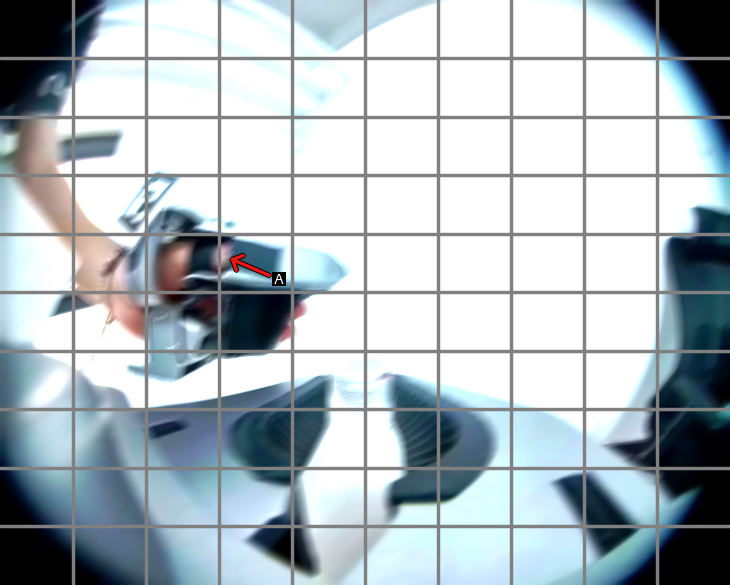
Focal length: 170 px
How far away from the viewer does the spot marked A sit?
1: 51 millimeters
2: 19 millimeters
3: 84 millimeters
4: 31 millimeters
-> 3
